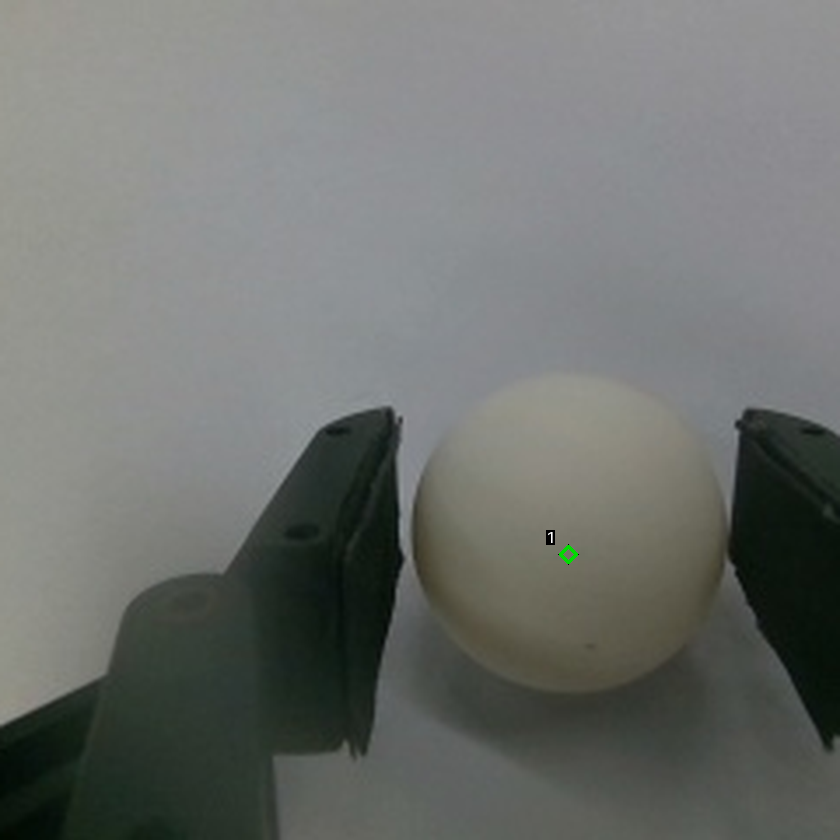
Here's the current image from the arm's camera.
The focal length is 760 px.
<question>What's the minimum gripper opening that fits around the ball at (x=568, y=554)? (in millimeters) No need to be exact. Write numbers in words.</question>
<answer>Thirty-four millimetres</answer>
